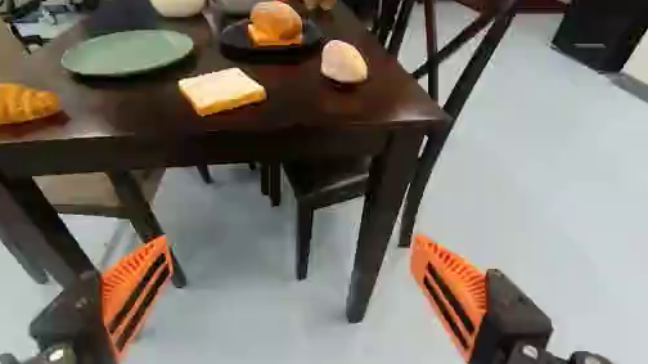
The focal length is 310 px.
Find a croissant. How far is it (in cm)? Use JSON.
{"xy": [10, 106], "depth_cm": 43.5}
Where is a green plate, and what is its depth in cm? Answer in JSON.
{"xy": [127, 54], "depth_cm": 65.1}
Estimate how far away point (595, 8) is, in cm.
226.1
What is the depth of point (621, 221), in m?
1.195
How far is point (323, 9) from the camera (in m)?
0.948
